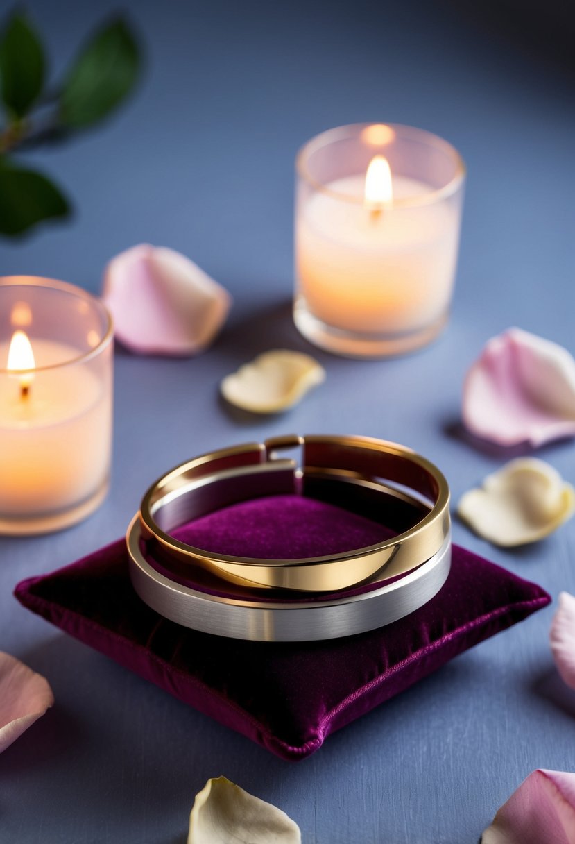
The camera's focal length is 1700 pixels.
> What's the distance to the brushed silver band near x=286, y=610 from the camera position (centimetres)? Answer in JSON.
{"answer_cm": 33.8}
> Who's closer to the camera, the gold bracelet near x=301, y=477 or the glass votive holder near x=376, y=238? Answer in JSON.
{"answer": "gold bracelet"}
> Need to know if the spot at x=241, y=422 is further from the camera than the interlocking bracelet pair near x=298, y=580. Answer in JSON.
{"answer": true}
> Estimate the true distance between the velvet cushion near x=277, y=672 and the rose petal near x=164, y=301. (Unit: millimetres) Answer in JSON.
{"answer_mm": 170}
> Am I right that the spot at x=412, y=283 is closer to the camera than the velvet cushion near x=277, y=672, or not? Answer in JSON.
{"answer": false}
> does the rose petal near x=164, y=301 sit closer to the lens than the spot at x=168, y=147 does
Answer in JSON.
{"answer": true}
